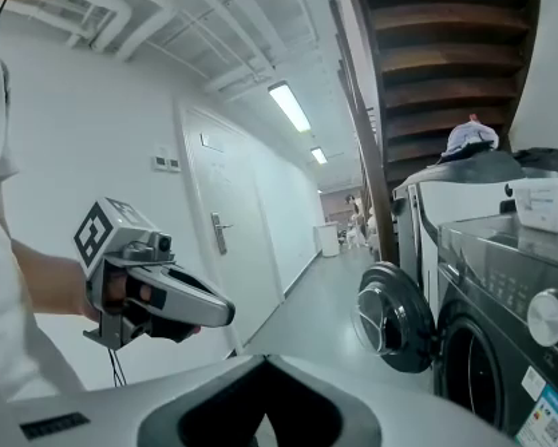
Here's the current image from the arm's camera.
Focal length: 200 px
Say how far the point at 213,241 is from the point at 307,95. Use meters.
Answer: approx. 2.47 m
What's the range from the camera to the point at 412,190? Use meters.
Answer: approx. 0.95 m
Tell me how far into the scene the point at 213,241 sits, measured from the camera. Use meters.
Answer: approx. 1.49 m
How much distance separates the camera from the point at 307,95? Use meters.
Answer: approx. 2.71 m
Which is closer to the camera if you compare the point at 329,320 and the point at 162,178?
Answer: the point at 162,178
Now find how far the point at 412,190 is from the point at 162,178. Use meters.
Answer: approx. 1.44 m
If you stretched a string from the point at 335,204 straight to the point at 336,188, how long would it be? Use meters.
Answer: approx. 0.35 m
